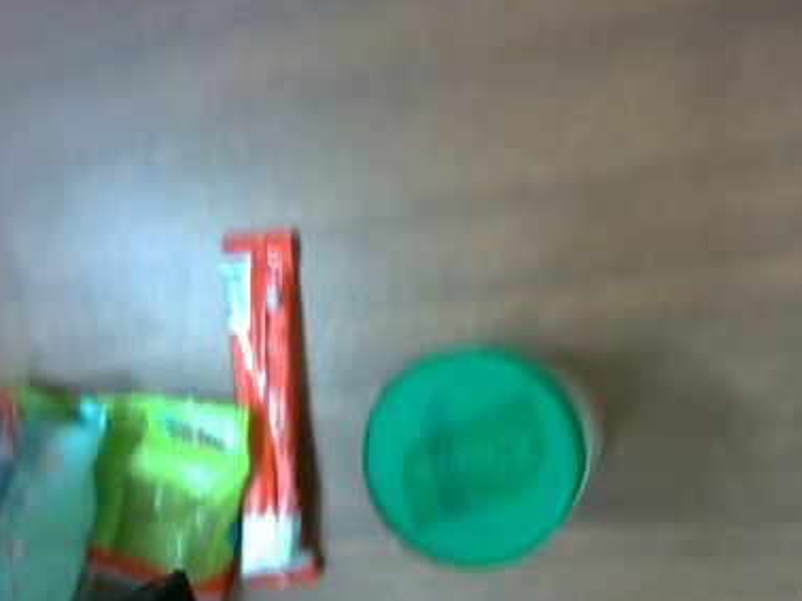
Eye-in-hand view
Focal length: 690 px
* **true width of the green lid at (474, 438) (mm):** 65
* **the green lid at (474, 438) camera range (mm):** 197
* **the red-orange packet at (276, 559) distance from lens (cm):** 29
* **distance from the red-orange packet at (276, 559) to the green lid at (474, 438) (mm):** 145
